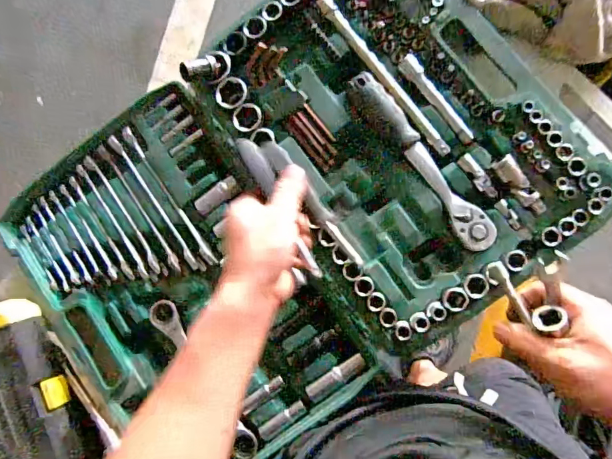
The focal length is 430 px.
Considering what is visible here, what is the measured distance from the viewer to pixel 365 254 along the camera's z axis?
1.698 ft

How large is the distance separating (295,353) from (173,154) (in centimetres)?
29.8

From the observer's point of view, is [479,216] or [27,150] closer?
[479,216]

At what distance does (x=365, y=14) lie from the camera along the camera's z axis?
1.742 ft

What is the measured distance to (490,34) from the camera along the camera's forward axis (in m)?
0.51

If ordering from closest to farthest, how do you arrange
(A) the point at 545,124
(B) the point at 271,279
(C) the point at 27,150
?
1. (B) the point at 271,279
2. (A) the point at 545,124
3. (C) the point at 27,150

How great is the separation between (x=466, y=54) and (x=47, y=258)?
58.8 centimetres

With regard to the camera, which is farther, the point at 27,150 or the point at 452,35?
the point at 27,150

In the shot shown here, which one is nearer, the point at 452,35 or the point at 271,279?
the point at 271,279

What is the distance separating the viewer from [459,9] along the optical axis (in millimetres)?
518

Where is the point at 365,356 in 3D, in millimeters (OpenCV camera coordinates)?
(68, 148, 493)

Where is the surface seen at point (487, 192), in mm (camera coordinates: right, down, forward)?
(207, -41, 496)

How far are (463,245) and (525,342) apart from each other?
6.36 inches

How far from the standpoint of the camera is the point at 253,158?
1.346ft

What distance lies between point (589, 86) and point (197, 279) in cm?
53.0

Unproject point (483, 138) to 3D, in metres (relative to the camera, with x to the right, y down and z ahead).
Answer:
(0.203, -0.104, 0.498)

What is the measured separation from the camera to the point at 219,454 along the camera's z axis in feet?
1.14

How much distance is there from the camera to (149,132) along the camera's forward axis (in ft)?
1.83

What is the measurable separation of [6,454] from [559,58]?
811 mm

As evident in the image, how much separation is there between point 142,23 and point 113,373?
1.64 m

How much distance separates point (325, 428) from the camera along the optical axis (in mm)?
469

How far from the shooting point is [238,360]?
359 mm

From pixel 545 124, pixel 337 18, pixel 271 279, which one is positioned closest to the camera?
pixel 271 279
